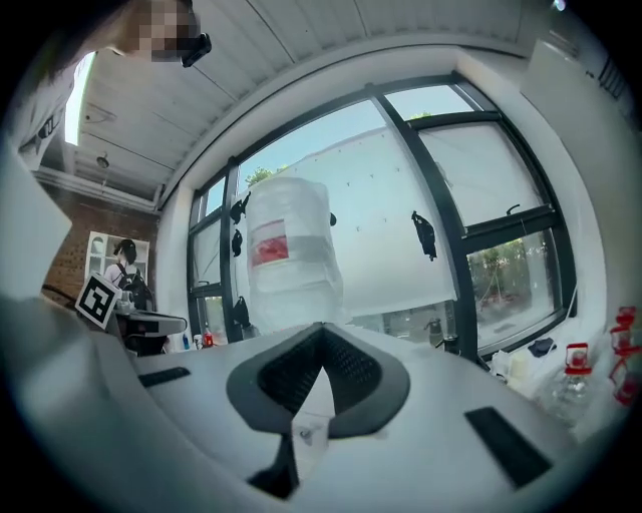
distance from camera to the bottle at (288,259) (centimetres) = 34
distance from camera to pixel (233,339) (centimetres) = 118
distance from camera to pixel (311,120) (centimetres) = 129
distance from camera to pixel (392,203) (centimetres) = 86
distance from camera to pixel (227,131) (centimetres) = 131
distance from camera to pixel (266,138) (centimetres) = 148
